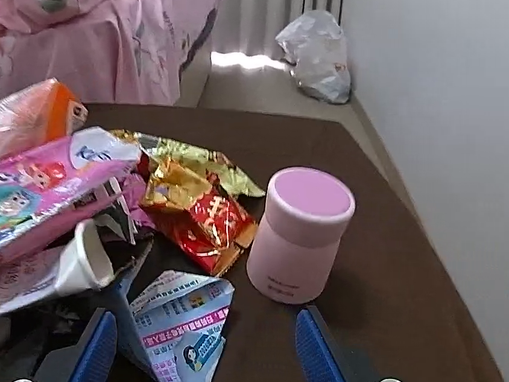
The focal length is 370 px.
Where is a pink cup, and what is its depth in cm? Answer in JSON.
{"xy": [310, 207], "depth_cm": 18.7}
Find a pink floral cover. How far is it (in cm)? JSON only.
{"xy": [109, 22], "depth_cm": 44.6}
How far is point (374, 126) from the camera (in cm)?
137.1
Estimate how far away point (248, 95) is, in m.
1.668
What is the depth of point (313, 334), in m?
0.101
